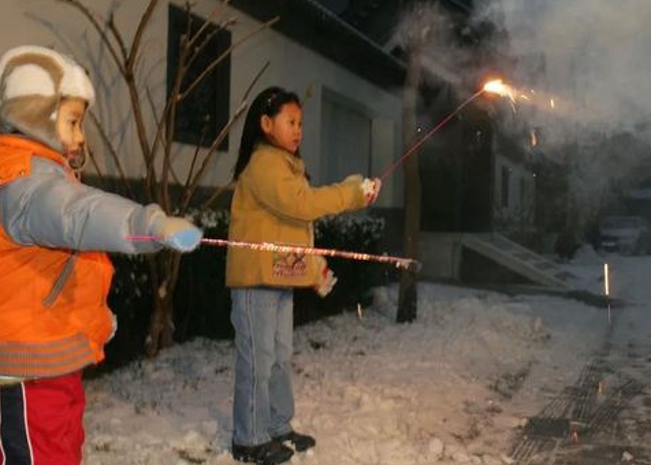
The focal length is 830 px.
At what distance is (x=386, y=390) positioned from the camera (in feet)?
19.3

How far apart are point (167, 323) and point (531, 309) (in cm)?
608

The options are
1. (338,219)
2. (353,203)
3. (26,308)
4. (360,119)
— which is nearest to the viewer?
(26,308)

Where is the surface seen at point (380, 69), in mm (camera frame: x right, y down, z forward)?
(1002, -2956, 15003)

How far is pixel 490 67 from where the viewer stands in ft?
57.1

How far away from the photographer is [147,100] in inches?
314

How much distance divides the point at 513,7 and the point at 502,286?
22.1ft

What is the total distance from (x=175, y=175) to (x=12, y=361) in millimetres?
5976

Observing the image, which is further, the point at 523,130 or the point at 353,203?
the point at 523,130

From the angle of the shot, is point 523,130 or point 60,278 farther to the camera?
point 523,130

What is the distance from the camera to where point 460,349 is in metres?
7.75

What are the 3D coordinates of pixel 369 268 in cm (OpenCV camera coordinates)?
(59, 48, 1096)

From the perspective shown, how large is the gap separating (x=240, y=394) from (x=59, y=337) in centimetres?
170

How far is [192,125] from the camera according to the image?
9043 mm

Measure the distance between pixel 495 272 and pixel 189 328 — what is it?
1003 cm

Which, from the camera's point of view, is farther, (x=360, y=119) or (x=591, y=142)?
(x=591, y=142)

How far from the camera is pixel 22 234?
2.44 metres

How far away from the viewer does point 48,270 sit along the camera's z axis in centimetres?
257

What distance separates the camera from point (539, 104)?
100 ft

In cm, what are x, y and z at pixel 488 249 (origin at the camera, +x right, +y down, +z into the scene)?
(325, 34, 1651)

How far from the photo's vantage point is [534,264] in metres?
16.2

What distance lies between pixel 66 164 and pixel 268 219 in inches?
62.0

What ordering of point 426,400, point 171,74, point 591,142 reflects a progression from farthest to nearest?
point 591,142
point 171,74
point 426,400
